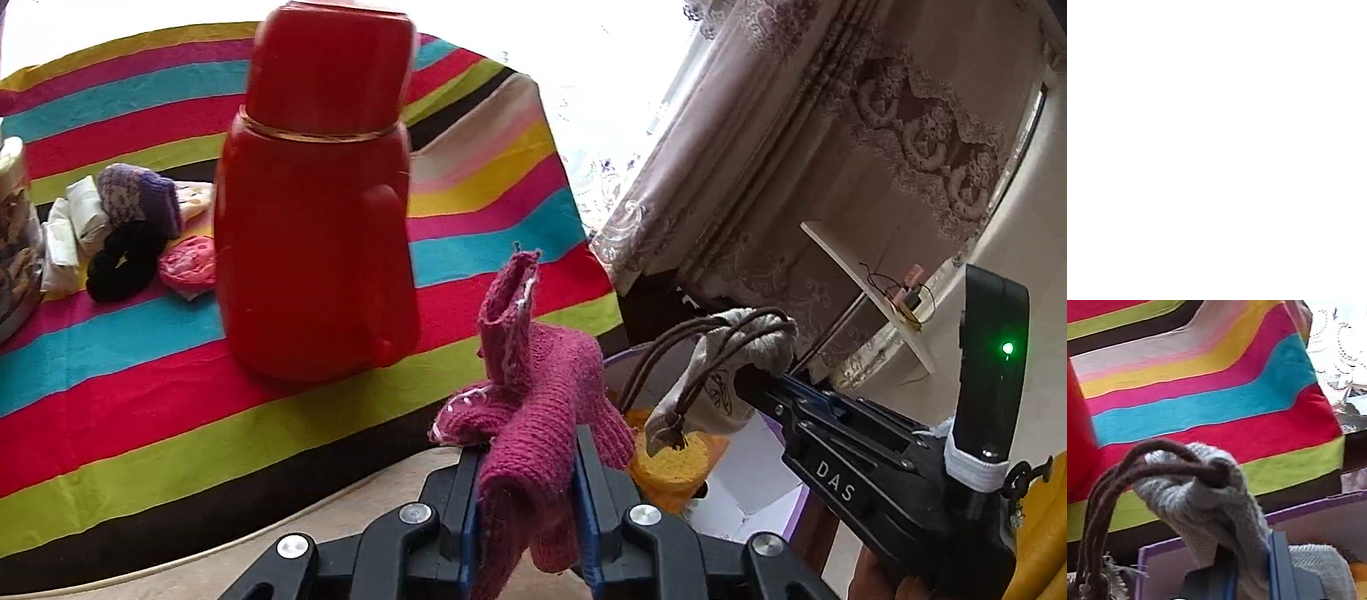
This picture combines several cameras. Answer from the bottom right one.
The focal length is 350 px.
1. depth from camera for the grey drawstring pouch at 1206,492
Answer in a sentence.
Along the camera's viewing axis, the grey drawstring pouch at 1206,492 is 9.5 cm out.
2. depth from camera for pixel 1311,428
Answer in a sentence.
Along the camera's viewing axis, pixel 1311,428 is 37.6 cm out.
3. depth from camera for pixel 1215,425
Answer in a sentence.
Along the camera's viewing axis, pixel 1215,425 is 38.8 cm out.
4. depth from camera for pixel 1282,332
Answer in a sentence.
Along the camera's viewing axis, pixel 1282,332 is 39.8 cm out.
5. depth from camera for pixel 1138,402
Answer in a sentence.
Along the camera's viewing axis, pixel 1138,402 is 42.6 cm out.
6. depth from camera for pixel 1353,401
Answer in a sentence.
Along the camera's viewing axis, pixel 1353,401 is 121.1 cm out.
